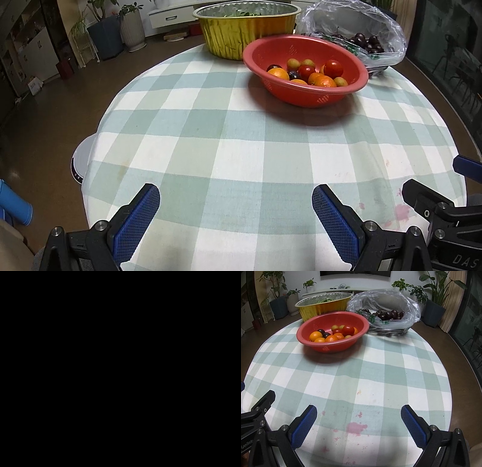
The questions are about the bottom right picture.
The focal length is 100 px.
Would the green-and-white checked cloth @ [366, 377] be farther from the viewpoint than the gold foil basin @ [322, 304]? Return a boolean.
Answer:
false
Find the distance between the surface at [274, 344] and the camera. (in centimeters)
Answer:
28.6 cm
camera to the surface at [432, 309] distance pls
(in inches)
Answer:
52.8 in
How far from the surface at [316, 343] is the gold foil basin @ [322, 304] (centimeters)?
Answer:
18.3 cm
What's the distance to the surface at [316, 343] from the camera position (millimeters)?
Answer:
191 mm
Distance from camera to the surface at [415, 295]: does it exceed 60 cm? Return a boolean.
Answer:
true
